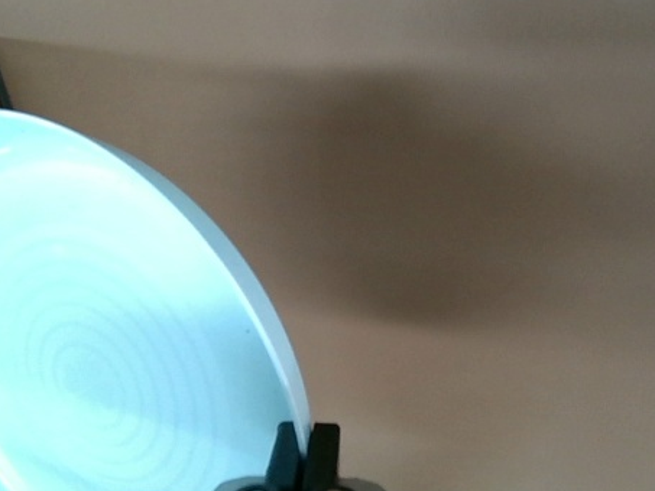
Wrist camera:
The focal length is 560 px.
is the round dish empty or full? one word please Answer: empty
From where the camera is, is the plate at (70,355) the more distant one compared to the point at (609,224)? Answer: Nope.
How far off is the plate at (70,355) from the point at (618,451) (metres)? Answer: Measured point to point, the point at (618,451) and the plate at (70,355) are 0.445 meters apart.
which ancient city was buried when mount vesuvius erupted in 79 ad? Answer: pompeii was buried by the eruption, along with nearby herculaneum.
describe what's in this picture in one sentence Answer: a pale, bluish-white round dish with faint concentric rings is partly in view on the left, with black gripper fingertips at its edge and a plain tan background with a blurry shadow.
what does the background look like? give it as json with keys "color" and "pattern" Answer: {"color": "tan", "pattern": "plain"}
